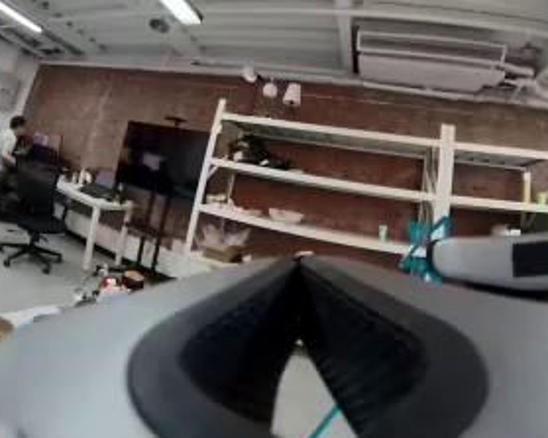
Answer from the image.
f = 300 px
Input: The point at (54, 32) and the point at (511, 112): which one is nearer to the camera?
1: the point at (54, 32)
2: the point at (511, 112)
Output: 2
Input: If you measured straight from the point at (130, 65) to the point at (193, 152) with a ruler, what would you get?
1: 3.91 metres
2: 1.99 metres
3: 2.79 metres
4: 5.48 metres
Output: 2
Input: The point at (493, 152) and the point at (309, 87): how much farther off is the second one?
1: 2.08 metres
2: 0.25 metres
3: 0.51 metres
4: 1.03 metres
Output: 4
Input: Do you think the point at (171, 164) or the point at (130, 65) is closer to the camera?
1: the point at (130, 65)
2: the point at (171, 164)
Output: 2
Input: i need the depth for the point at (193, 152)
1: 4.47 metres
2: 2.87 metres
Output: 2
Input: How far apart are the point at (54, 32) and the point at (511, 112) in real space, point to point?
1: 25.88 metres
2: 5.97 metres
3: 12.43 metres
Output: 2
